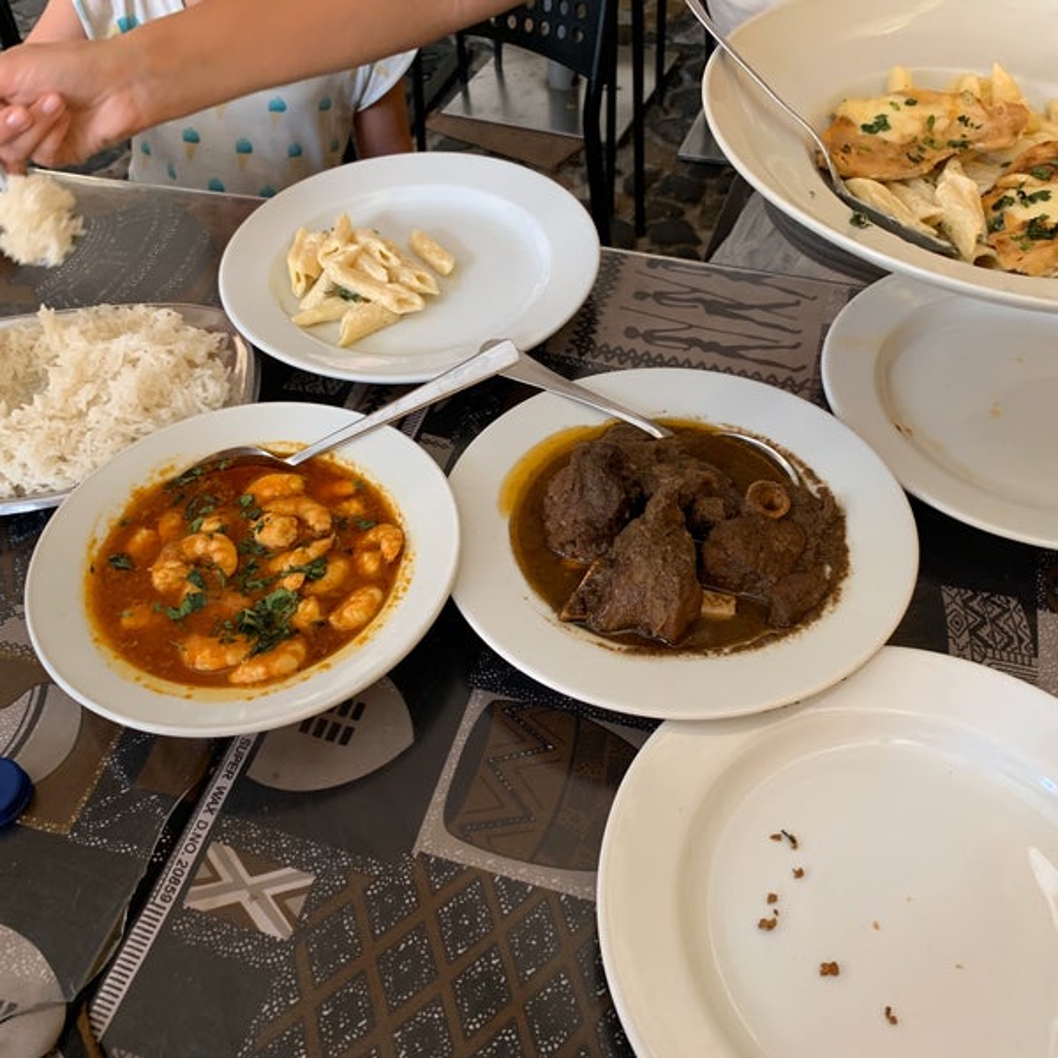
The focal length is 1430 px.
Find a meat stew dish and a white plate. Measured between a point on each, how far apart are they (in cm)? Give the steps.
Meat stew dish: at (674, 538), depth ≈ 78.9 cm
White plate: at (686, 672), depth ≈ 75.2 cm
Difference across the image ≈ 7.0 cm
Depth difference = 78.9 − 75.2 = 3.7 cm
Straight-line distance = √(difference across the image² + depth difference²) = √(7.0² + 3.7²) = 7.9 cm
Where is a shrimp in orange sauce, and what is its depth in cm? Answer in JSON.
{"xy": [245, 572], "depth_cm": 81.1}
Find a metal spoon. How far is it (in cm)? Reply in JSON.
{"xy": [381, 415], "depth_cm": 87.3}
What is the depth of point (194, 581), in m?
0.801
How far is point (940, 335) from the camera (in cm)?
95.3
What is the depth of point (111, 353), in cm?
92.1
